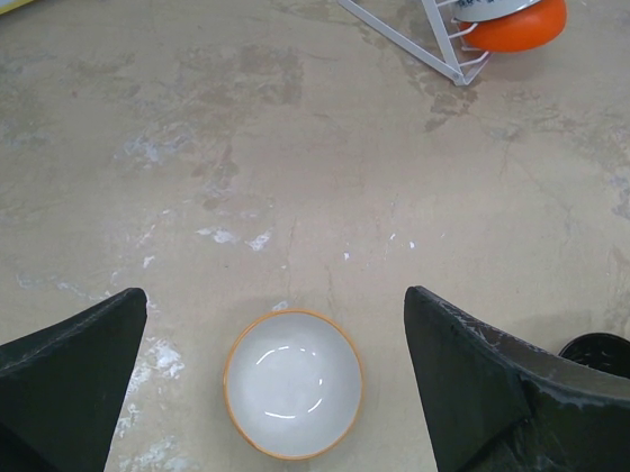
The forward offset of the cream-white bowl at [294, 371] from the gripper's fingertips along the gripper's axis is 0.081 metres.
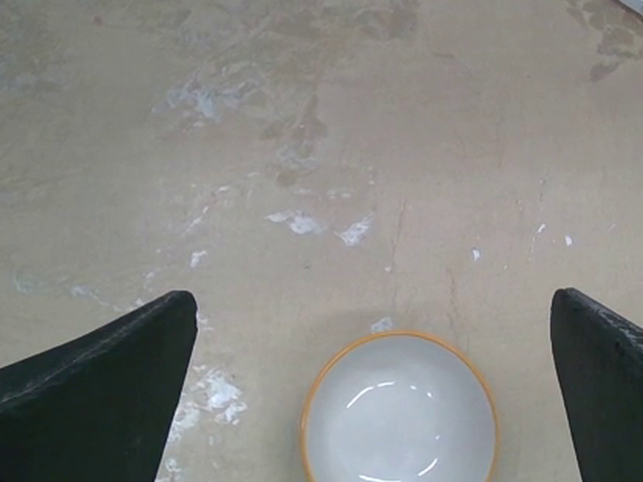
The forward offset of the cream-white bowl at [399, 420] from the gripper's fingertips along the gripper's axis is 0.070 metres.
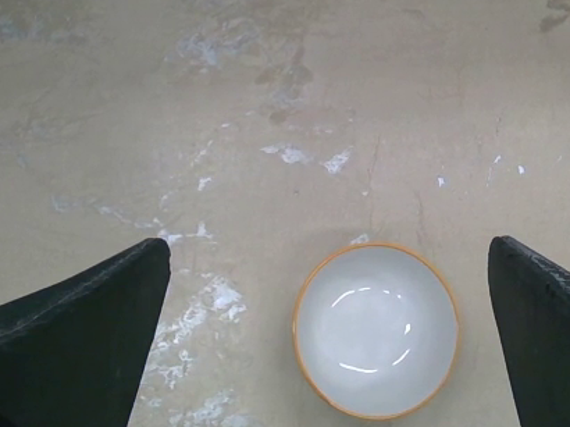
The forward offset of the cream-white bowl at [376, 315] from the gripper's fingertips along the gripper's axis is 0.101 metres.
